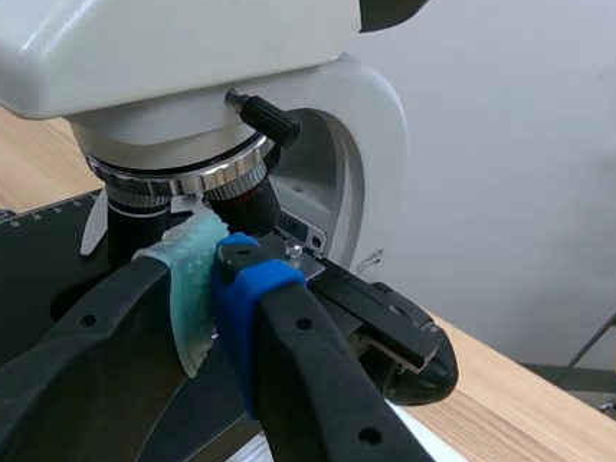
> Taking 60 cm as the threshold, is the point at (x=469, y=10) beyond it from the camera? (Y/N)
Y
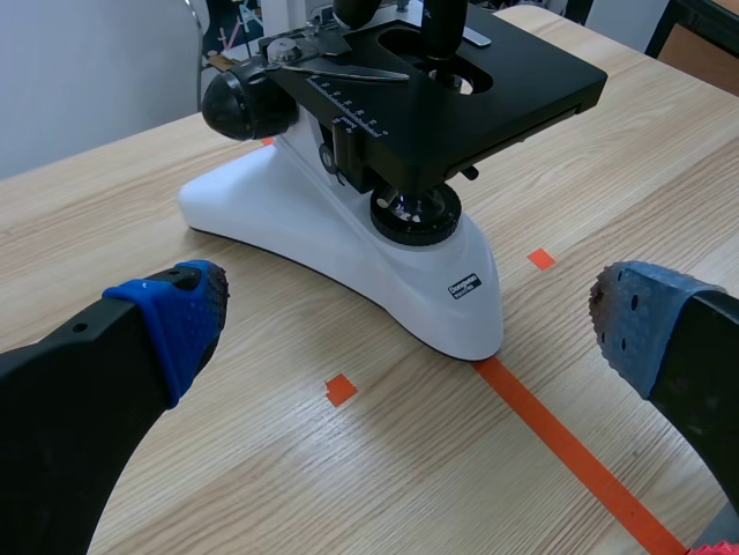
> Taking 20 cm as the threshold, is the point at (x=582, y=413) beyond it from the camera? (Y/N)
Y
